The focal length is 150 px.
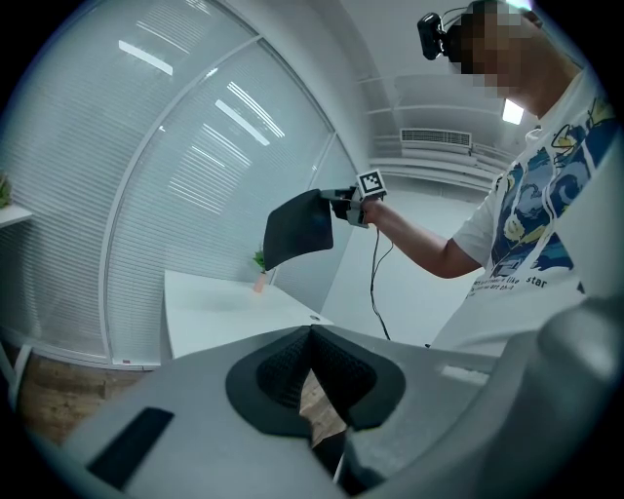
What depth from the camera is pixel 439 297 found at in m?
1.592

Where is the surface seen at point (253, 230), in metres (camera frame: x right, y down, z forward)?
(-0.421, -0.133, 1.008)

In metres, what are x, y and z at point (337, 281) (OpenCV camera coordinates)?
(0.384, 0.495, 2.208)

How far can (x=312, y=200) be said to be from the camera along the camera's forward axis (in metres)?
0.423

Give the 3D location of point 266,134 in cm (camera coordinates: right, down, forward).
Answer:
(-32.5, -81.3, 85.8)

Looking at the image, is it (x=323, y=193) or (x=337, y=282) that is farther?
(x=337, y=282)

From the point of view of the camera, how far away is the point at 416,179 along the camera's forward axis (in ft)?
7.093

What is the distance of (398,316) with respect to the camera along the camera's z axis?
1.775 meters

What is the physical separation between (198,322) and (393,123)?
10.664 ft

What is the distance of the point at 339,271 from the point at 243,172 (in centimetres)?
184.9

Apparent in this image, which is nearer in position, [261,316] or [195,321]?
[195,321]

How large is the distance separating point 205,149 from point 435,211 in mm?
2828

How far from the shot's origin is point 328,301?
7.155 ft

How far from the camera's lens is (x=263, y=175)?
37.49 inches

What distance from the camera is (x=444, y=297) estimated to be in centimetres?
155.9

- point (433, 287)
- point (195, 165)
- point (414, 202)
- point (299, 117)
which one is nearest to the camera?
point (195, 165)

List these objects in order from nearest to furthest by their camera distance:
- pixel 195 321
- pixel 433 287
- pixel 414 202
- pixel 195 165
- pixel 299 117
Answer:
1. pixel 195 321
2. pixel 195 165
3. pixel 299 117
4. pixel 433 287
5. pixel 414 202

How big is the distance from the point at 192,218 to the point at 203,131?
499 mm

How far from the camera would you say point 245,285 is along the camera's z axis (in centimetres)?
97.6

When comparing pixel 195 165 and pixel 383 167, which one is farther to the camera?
pixel 383 167

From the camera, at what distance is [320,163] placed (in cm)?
135.2

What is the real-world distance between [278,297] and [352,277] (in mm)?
1416

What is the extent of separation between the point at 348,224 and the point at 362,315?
4.429 ft
